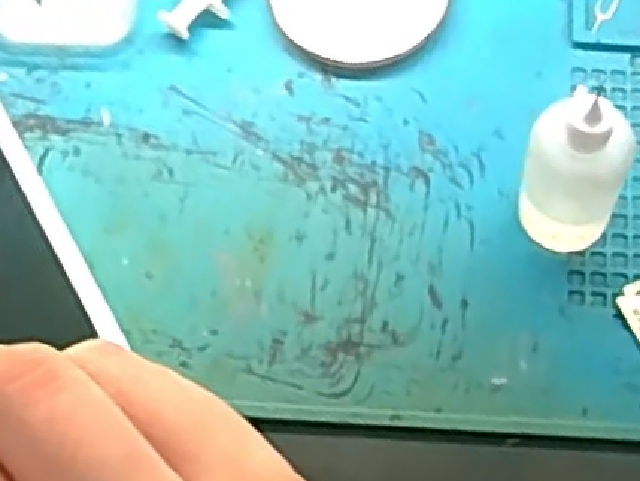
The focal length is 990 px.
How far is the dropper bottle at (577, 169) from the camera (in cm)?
34.2
